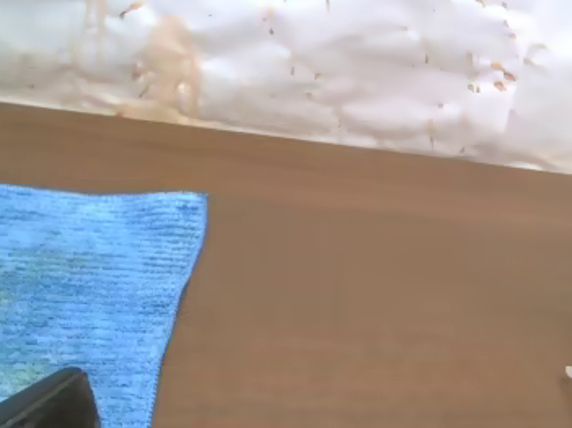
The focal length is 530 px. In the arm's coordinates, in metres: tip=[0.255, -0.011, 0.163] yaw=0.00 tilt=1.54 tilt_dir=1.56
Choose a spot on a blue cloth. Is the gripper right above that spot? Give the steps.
Blue cloth: at (0, 283)
Spot straight below the gripper: below the picture
Offset right in the picture ~ -0.203 m
Offset up in the picture ~ 0.193 m
Picture right, in the arm's axes = (cos(yaw), sin(yaw)) = (cos(0.00), sin(0.00)) = (1.000, 0.000)
Picture up, in the arm's axes = (-sin(yaw), cos(yaw)) = (0.000, 1.000)
Move = offset right * picture right + offset up * picture up = -0.203 * (1.000, 0.000) + 0.193 * (0.000, 1.000) = (-0.203, 0.193) m
New position = tip + move = (0.255, -0.011) + (-0.203, 0.193) = (0.052, 0.182) m
Length of the move = sqrt((-0.203)**2 + 0.193**2) = 0.280 m
Lined up (within 0.02 m)? 0.280 >= 0.02, so no
